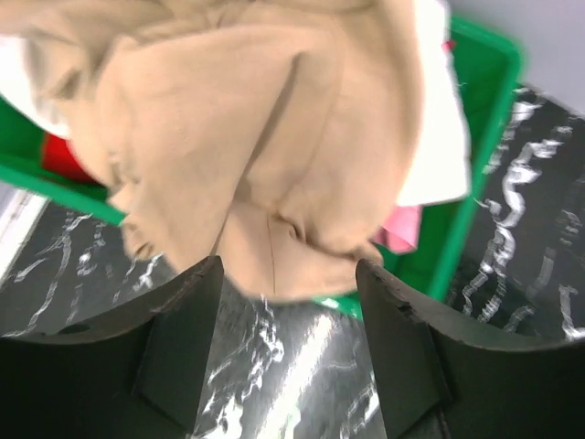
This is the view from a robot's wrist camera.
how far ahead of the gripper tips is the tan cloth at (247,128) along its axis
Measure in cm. Roughly 6.4 centimetres.
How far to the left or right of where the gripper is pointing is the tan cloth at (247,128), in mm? Left: 21 millimetres.
